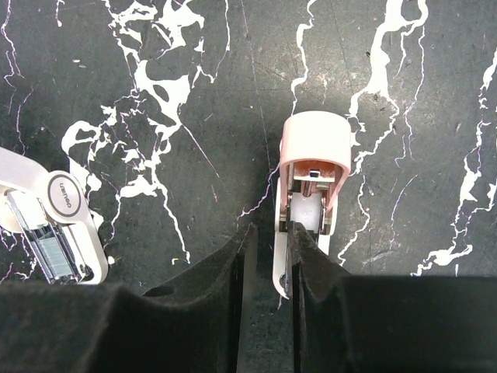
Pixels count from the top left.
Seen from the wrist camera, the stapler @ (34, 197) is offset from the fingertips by 11 centimeters left.
